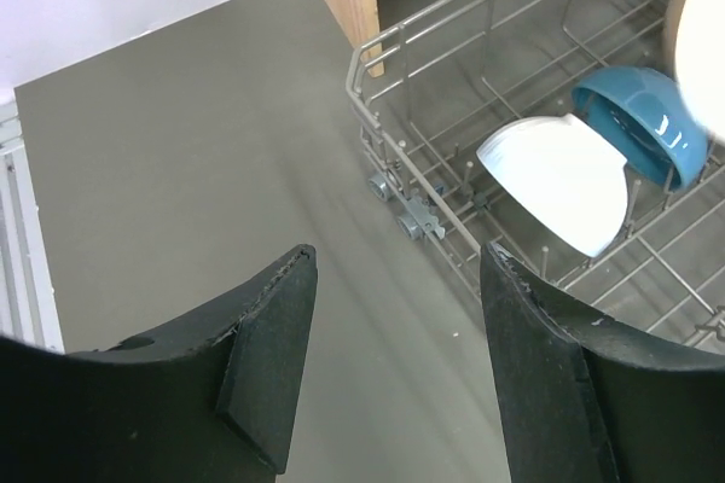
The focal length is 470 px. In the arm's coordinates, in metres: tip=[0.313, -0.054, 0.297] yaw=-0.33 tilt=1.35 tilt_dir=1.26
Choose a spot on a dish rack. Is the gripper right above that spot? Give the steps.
Dish rack: pixel (496, 54)
Going straight down, the gripper lands at: (425, 367)
Error right in the picture ≈ 0.087 m
Error up in the picture ≈ 0.326 m
Picture right, in the arm's axes = (cos(yaw), sin(yaw)) = (cos(-0.33), sin(-0.33)) = (0.946, -0.324)
Picture up, in the arm's axes = (-sin(yaw), cos(yaw)) = (0.324, 0.946)
Move = error right × picture right + error up × picture up = 0.087 × (0.946, -0.324) + 0.326 × (0.324, 0.946) = (0.188, 0.280) m
New position = tip + move = (0.313, -0.054) + (0.188, 0.280) = (0.501, 0.226) m
Length of the move = √(0.188² + 0.280²) = 0.337 m
Lined up (within 0.02 m)? 0.337 ≥ 0.02, so no
